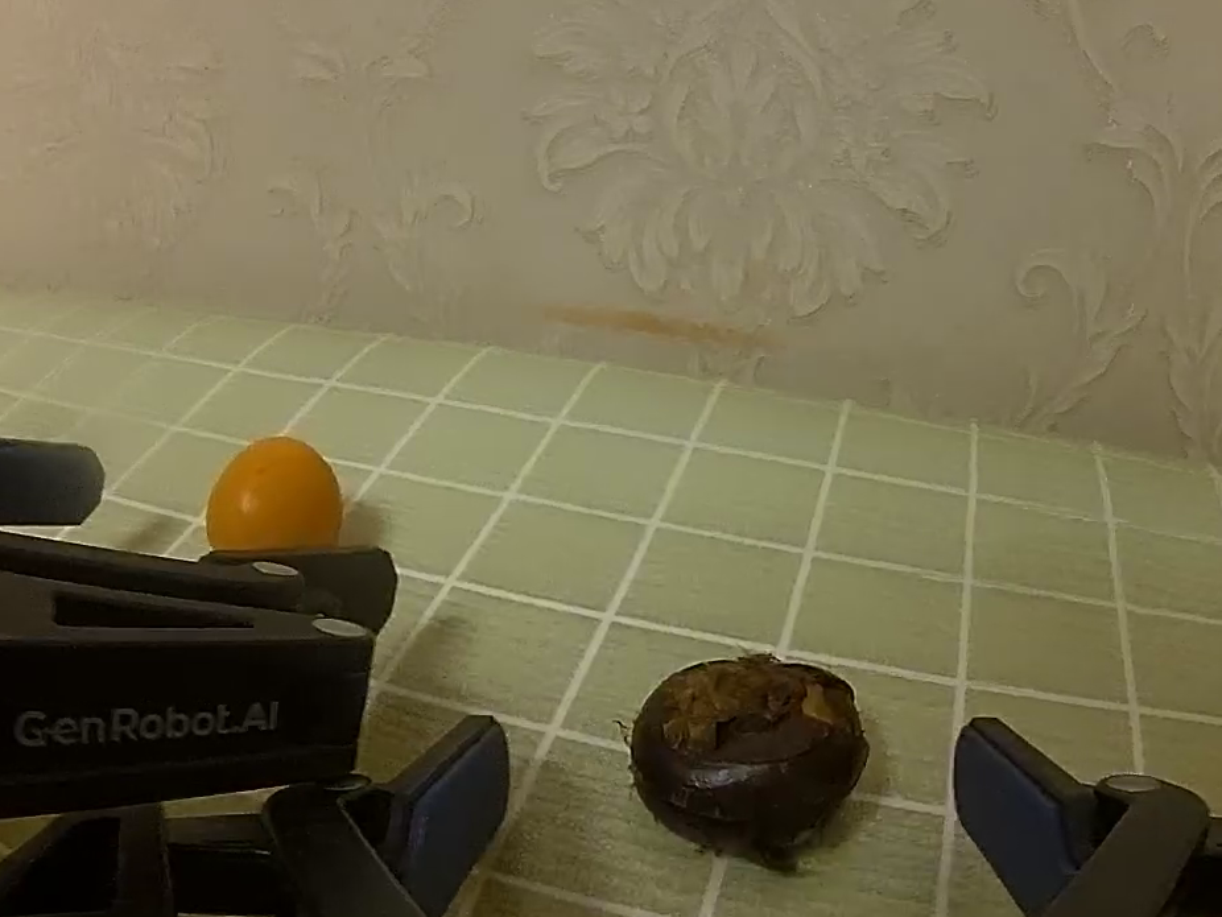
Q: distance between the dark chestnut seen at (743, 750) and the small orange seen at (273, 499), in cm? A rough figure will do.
About 12 centimeters.

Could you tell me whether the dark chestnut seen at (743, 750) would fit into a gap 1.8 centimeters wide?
No.

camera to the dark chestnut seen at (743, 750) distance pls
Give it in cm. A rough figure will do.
That's 16 centimeters.

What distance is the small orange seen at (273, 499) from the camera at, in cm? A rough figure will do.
Around 20 centimeters.

